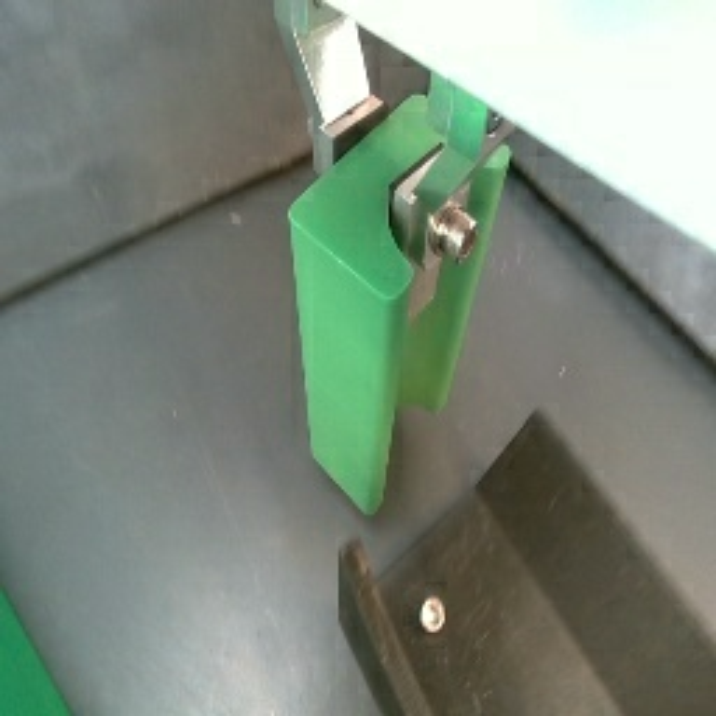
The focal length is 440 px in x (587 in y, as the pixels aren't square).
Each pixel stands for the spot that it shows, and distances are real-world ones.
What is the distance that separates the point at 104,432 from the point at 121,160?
12.5 cm

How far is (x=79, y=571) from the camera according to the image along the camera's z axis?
0.192m

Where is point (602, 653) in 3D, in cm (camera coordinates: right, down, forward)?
(10.0, 8.7, 17.1)

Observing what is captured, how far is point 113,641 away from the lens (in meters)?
0.180

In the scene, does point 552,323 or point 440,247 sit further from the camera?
point 552,323

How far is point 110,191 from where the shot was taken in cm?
26.1

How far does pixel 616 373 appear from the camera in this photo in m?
0.243

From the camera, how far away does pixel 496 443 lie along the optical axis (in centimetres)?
22.4

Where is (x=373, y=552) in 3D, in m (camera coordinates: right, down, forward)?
(0.011, 0.065, 0.199)

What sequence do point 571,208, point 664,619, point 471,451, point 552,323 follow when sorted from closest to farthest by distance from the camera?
point 664,619 → point 471,451 → point 552,323 → point 571,208

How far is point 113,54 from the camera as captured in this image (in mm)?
253

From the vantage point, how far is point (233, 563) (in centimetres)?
19.5

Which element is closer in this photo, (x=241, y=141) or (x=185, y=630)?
(x=185, y=630)

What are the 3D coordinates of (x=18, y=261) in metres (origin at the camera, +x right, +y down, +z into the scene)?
(-0.189, -0.043, 0.247)

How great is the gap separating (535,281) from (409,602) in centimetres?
17.0

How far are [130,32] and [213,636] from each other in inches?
9.97

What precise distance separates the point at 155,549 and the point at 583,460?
20.9 cm

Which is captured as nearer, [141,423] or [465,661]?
[465,661]

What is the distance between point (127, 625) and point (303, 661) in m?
0.076

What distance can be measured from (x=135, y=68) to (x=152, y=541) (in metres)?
0.205

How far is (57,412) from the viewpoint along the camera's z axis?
225mm

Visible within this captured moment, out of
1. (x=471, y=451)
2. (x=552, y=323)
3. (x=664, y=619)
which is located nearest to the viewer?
(x=664, y=619)

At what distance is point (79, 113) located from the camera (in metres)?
0.250
